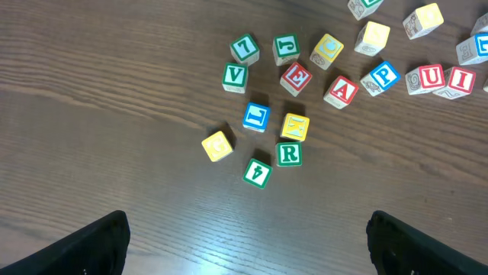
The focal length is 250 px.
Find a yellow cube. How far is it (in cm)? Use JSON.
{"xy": [217, 147], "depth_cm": 31.9}
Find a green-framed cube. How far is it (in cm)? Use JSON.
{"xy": [236, 71], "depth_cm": 32.7}
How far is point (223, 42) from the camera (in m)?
0.363
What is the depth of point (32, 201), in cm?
35.1
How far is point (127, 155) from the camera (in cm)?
35.3
